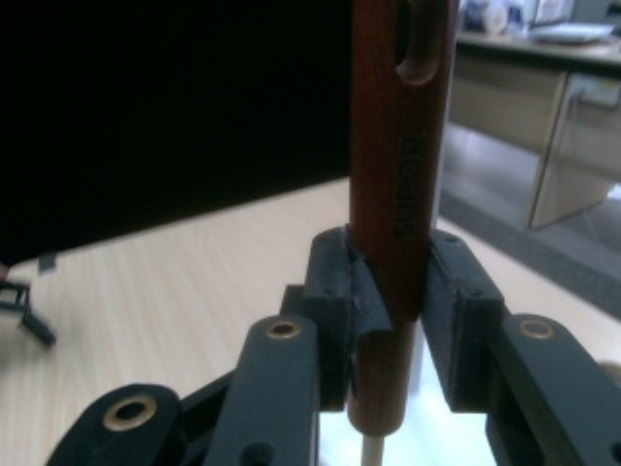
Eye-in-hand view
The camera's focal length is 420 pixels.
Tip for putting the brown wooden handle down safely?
Lower it gently, then open the jaws.
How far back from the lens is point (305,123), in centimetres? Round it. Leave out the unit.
138
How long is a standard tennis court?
A standard tennis court is 23.77 m (78 ft) long.
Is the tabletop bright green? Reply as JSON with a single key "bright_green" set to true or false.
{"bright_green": false}
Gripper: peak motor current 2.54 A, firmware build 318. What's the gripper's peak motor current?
2.54 A
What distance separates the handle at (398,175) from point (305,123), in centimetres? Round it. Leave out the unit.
134
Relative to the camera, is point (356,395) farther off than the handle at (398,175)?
yes
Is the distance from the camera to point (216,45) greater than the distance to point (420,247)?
yes
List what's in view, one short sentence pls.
A dark gripper, a brown wooden handle with a slot, a light wood-look tabletop, a small black object at the left and a desk in the background.
